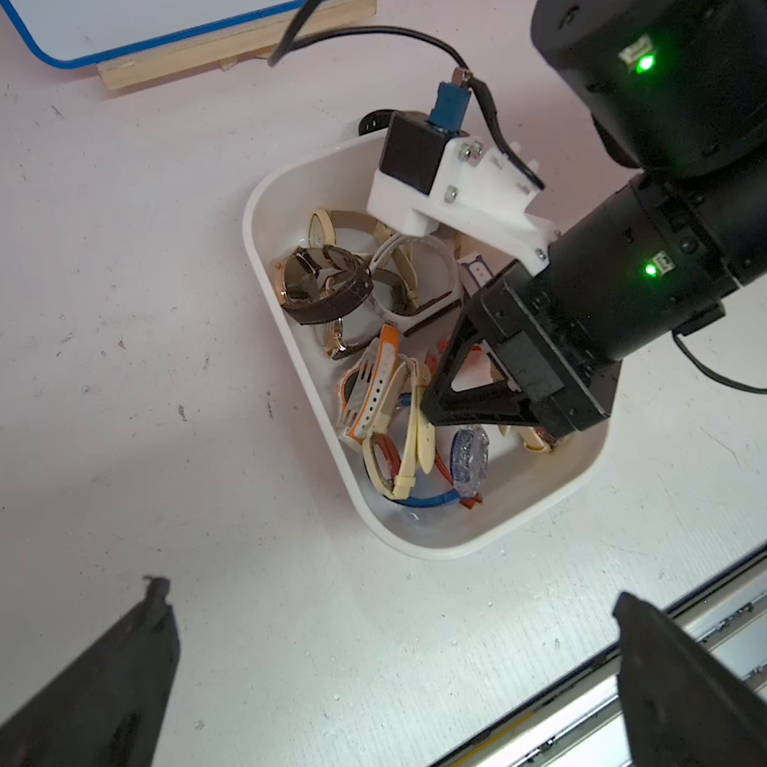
the storage box at (442, 548) distance from lens (m): 0.243
distance camera to the cream watch at (421, 433) (m): 0.273
side offset the storage box at (442, 548) (m; positive means right): 0.027
